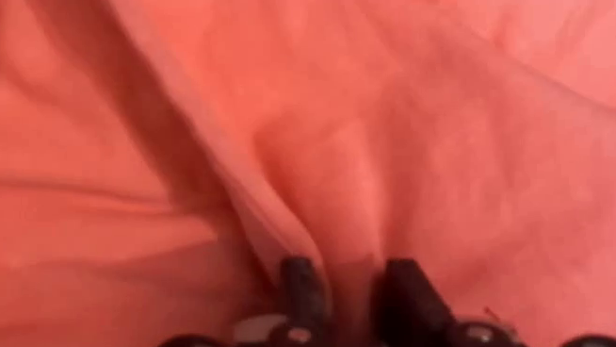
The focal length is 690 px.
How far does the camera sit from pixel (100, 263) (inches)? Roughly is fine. 7in
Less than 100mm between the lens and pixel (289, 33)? no
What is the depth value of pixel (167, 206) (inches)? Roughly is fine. 7in
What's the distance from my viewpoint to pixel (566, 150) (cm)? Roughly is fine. 19cm
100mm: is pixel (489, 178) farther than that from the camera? yes
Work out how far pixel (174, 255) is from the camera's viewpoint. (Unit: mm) 190mm
